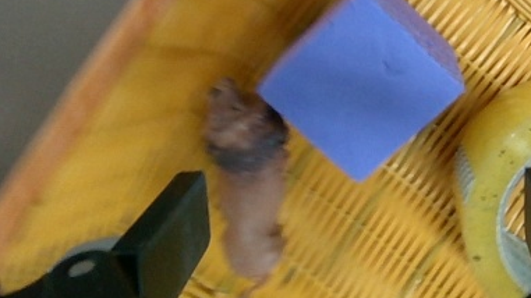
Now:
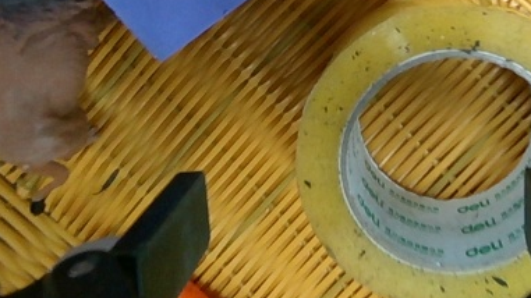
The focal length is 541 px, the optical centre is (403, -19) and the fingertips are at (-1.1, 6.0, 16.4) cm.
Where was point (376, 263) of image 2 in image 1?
out of view
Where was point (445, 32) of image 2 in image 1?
out of view
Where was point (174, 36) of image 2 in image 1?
[368, 164]
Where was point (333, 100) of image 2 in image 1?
[489, 191]
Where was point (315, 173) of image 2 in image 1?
[481, 249]
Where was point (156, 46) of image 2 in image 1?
[355, 173]
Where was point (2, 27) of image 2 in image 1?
[241, 176]
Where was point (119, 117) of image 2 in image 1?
[291, 223]
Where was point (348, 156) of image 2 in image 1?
[501, 230]
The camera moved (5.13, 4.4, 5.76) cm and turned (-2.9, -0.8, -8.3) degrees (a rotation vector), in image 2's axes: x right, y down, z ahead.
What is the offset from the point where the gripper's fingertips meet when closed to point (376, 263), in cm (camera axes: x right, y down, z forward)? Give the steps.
In image 1: out of view, so can't triangulate
Estimated depth ≈ 19.2 cm
Right of the camera = (x - centre x) * depth / focal length = (376 - 403) * 19.2 / 541 = -1.0 cm
Down from the camera = (y - centre y) * depth / focal length = (263 - (-19)) * 19.2 / 541 = 10.0 cm
From the fingertips = (right, down, depth) - fingertips = (-1.0, 10.0, 19.2) - (-1.1, 6.0, 16.4) = (0.1, 4.0, 2.8) cm
Between the fingers? no
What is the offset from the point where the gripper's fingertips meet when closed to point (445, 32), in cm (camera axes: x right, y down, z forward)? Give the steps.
In image 1: out of view, so can't triangulate
Estimated depth ≈ 17.8 cm
Right of the camera = (x - centre x) * depth / focal length = (445 - 403) * 17.8 / 541 = 1.4 cm
Down from the camera = (y - centre y) * depth / focal length = (32 - (-19)) * 17.8 / 541 = 1.7 cm
From the fingertips = (right, down, depth) - fingertips = (1.4, 1.7, 17.8) - (-1.1, 6.0, 16.4) = (2.5, -4.3, 1.4) cm
Between the fingers? no
